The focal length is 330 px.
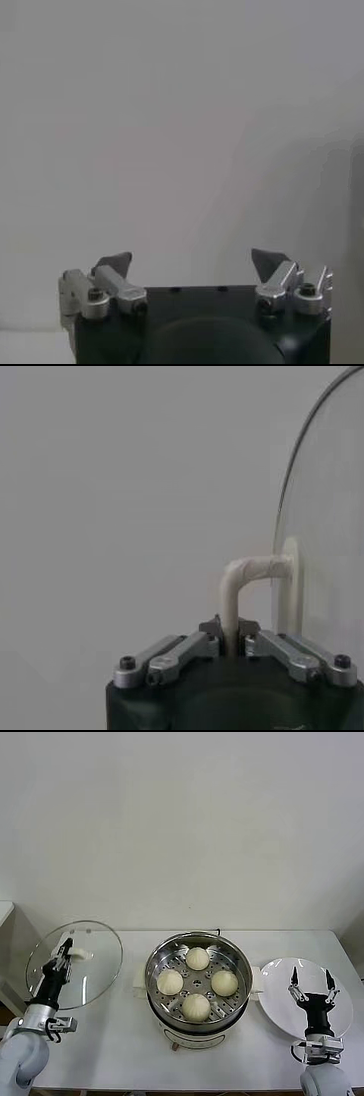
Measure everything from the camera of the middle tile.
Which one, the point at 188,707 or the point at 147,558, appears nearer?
the point at 188,707

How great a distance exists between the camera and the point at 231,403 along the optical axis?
1.647ft

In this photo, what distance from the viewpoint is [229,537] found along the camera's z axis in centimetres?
50.6

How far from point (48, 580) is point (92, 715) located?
0.23m

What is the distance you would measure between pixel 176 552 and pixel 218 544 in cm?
6.6

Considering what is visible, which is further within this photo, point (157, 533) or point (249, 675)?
point (157, 533)

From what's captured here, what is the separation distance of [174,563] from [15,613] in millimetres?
271

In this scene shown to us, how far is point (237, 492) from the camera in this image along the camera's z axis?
0.50 meters

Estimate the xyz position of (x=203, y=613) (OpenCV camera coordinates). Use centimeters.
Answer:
(3.4, 10.4, 51.3)

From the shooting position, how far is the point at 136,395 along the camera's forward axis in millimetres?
520

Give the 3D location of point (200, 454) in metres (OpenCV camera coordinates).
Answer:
(0.029, -0.146, 0.509)

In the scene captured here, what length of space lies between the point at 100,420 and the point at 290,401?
0.981 ft

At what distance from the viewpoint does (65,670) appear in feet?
1.76

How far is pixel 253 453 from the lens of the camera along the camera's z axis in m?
0.50

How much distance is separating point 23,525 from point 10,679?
0.25m

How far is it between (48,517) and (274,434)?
14.96 inches

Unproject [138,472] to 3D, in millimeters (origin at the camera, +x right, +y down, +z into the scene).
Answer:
(-68, -119, 520)

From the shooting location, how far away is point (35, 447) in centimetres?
53.8

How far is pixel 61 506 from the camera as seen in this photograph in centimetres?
53.4

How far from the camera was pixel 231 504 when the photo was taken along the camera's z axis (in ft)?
1.66
